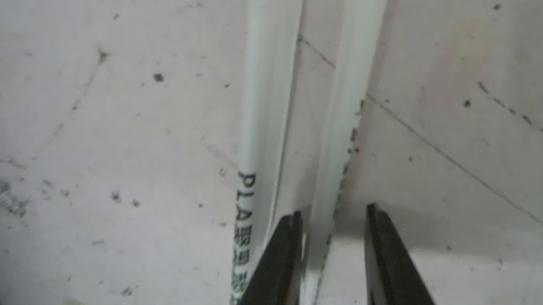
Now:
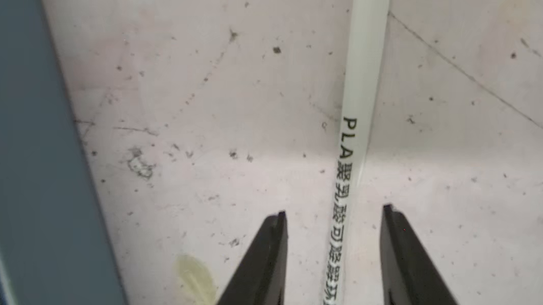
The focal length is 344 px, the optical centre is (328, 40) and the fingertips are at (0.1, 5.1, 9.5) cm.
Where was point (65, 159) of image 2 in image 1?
out of view
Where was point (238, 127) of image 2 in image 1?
[119, 167]
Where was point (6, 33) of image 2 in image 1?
out of view
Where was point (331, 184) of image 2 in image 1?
[231, 244]
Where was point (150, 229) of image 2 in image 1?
[31, 269]
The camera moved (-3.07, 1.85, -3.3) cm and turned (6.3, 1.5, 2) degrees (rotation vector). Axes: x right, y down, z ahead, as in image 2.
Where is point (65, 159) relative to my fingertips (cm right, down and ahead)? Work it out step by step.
Match in image 1: out of view, so can't triangulate
Depth ~ 13.0 cm
Right of the camera ~ -10.0 cm
Down from the camera ~ 4.2 cm
Offset = (right, down, depth) - fingertips = (-10.0, 4.2, 13.0) - (0.1, 5.1, 9.5) = (-10.1, -0.9, 3.5) cm
Between the fingers? no
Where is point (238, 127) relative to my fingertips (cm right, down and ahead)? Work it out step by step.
Match in image 1: (119, 167)
Lens distortion: small
Without the rotation = (119, 167) rotated by (-6.3, -1.5, -2) degrees = (101, 223)
Parallax in x = 101 - 238 = -137 px
Pixels from centre = 101 - 328 = -227 px
Depth = (focal length * move right - pixels from centre * move ahead) / parallax = (344 * (-3.07) - (-227) * (-3.3)) / (-137) = (-1056.08 - 749.1) / (-137) = -1805.18 / (-137) = 13.2 cm
Right of the camera ~ -3.5 cm
Down from the camera ~ 3.1 cm
Offset = (right, down, depth) - fingertips = (-3.5, 3.1, 13.2) - (0.1, 5.1, 9.5) = (-3.6, -2.0, 3.7) cm
Between the fingers? no
